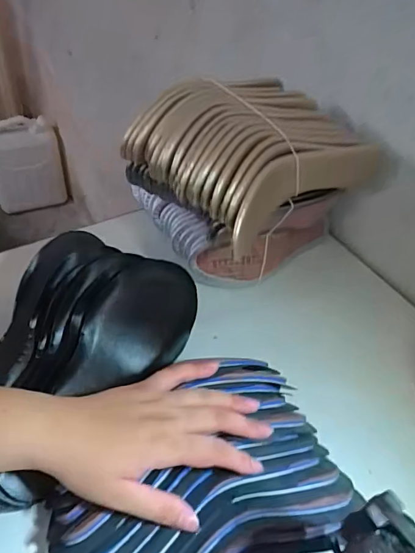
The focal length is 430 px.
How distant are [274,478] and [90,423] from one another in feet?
0.486

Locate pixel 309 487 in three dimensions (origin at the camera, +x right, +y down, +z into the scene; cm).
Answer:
(8.0, 16.6, 33.8)

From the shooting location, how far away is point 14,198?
1703 mm

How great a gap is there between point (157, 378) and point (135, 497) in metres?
0.090

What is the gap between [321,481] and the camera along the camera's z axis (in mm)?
346

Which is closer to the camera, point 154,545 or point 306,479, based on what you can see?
point 154,545

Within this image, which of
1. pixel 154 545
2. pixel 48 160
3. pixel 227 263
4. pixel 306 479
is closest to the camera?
pixel 154 545

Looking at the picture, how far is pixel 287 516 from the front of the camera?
0.317 meters

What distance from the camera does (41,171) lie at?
5.298 ft

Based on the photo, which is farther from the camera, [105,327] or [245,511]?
[105,327]

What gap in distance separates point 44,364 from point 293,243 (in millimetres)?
335

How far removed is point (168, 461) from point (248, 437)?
0.231 ft

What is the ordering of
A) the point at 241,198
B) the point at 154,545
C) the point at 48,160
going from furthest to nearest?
the point at 48,160, the point at 241,198, the point at 154,545

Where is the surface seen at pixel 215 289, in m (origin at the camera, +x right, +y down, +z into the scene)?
(0.009, 0.015, 0.526)

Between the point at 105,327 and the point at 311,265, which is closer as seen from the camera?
the point at 105,327

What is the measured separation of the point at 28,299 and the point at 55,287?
3.6 centimetres

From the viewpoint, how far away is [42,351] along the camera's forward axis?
1.342 ft

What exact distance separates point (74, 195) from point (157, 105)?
135.8 centimetres

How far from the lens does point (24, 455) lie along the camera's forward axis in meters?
0.301

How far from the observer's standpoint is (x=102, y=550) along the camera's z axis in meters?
0.305

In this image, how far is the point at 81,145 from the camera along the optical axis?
163.6cm

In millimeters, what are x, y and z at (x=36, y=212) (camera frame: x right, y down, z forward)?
(-696, -263, 1751)

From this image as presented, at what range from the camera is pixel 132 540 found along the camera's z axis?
30.9cm
